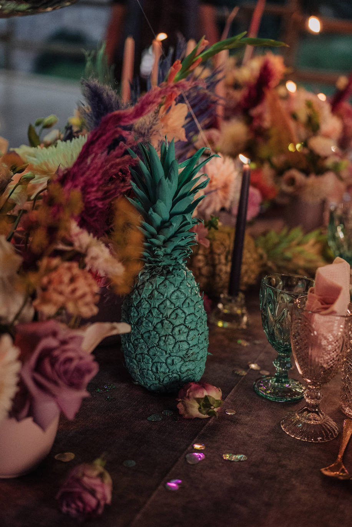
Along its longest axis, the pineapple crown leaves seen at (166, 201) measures 14.7 centimeters.
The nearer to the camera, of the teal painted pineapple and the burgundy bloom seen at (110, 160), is the burgundy bloom.
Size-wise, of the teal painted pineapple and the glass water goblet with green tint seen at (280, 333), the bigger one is the teal painted pineapple.
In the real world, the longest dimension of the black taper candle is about 20.3 centimeters.
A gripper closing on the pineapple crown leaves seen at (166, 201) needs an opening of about 8.7 centimeters.
